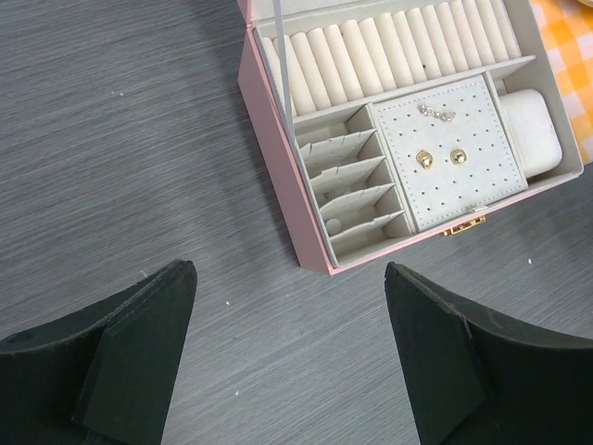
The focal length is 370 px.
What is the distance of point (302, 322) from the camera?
0.310 m

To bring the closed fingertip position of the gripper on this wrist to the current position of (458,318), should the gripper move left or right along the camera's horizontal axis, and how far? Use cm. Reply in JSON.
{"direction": "right", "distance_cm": 4.1}

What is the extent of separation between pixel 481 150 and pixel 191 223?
0.761 ft

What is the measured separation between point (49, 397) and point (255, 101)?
245 mm

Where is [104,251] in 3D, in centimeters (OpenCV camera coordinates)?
(-14.8, 2.1, 27.6)

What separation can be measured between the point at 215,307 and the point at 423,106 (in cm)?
22.2

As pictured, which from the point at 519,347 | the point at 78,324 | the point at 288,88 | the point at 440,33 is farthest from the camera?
the point at 440,33

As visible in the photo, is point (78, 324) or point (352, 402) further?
point (352, 402)

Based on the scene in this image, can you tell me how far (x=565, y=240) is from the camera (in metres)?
0.384

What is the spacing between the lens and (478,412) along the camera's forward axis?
7.5 centimetres

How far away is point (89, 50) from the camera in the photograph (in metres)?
0.282

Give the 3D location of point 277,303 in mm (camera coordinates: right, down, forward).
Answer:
(-17, 66, 306)

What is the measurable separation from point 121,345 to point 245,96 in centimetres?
25.1

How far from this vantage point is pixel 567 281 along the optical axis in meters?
0.381

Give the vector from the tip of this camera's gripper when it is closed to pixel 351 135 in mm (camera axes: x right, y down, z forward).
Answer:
(40, -79, 98)

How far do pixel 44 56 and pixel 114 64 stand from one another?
0.049 metres

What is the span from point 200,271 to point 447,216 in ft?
0.631

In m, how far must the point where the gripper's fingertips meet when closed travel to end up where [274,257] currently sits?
0.159

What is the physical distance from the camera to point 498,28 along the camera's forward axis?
29.4 centimetres

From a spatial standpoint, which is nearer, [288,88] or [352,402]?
[288,88]

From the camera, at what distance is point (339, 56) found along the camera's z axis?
260 millimetres

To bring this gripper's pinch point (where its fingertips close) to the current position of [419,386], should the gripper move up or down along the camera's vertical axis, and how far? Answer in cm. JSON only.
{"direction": "down", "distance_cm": 3.0}

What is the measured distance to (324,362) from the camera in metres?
0.312

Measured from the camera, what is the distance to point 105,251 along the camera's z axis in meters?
0.276

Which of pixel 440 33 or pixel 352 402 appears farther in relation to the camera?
pixel 352 402

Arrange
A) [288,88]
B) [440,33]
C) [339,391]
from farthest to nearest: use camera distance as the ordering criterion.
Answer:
1. [339,391]
2. [440,33]
3. [288,88]

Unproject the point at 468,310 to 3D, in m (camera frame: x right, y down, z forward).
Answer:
(0.043, 0.022, 0.092)
